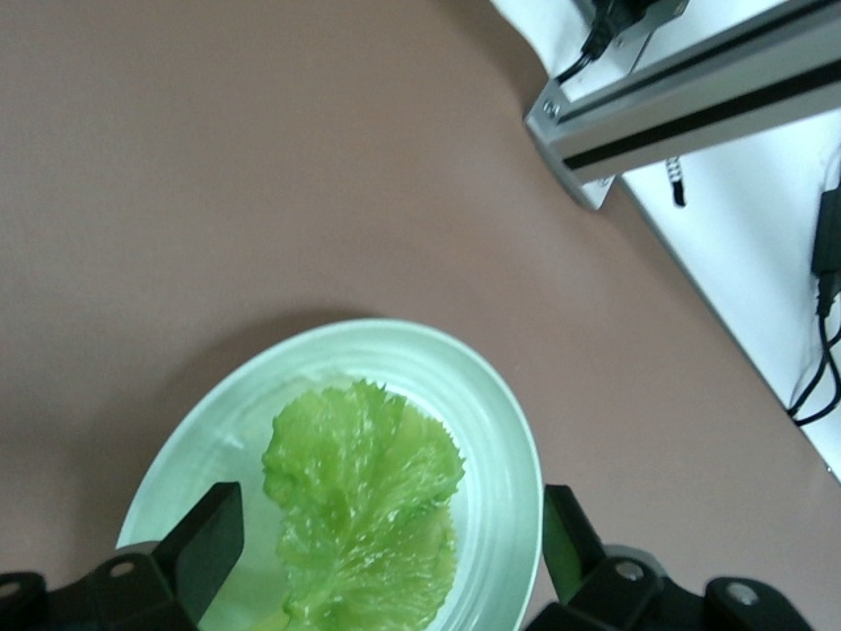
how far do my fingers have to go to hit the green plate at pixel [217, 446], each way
Left 6.7 cm, up 1.4 cm, forward 2.5 cm

